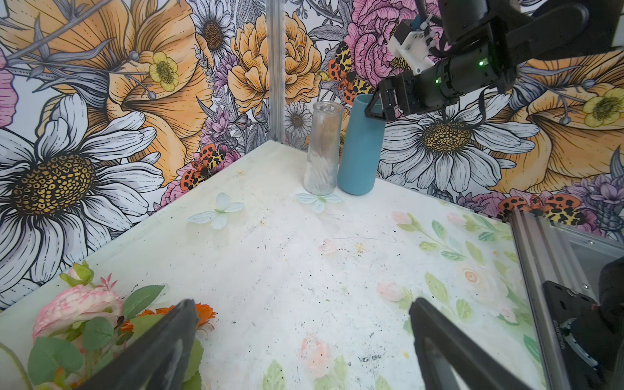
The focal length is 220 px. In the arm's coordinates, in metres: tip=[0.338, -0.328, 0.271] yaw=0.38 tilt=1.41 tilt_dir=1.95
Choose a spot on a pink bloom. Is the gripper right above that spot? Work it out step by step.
Pink bloom: pixel (81, 304)
Where the gripper would land: below the image
Offset right in the image ≈ -0.257 m
Offset up in the image ≈ 0.092 m
Image right, in the arm's axes = (cos(yaw), sin(yaw)) = (cos(0.38), sin(0.38)) = (0.929, 0.371)
Image up, in the arm's axes = (-sin(yaw), cos(yaw)) = (-0.371, 0.929)
Move = offset right × image right + offset up × image up = -0.257 × (0.929, 0.371) + 0.092 × (-0.371, 0.929) = (-0.273, -0.010) m
New position = tip + move = (0.338, -0.328) + (-0.273, -0.010) = (0.065, -0.338) m
Length of the move = √((-0.273)² + (-0.010)²) = 0.273 m
Lined up (within 0.02 m)? 0.273 ≥ 0.02, so no
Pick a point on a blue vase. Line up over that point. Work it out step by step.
Blue vase: pixel (365, 130)
Where the gripper would land: below the image
Offset right in the image ≈ 0.140 m
Offset up in the image ≈ 0.402 m
Image right, in the arm's axes = (cos(yaw), sin(yaw)) = (cos(0.38), sin(0.38)) = (0.929, 0.371)
Image up, in the arm's axes = (-sin(yaw), cos(yaw)) = (-0.371, 0.929)
Move = offset right × image right + offset up × image up = 0.140 × (0.929, 0.371) + 0.402 × (-0.371, 0.929) = (-0.019, 0.425) m
New position = tip + move = (0.338, -0.328) + (-0.019, 0.425) = (0.319, 0.097) m
Length of the move = √((-0.019)² + 0.425²) = 0.425 m
Lined up before moving (within 0.02 m)? 0.425 ≥ 0.02, so no
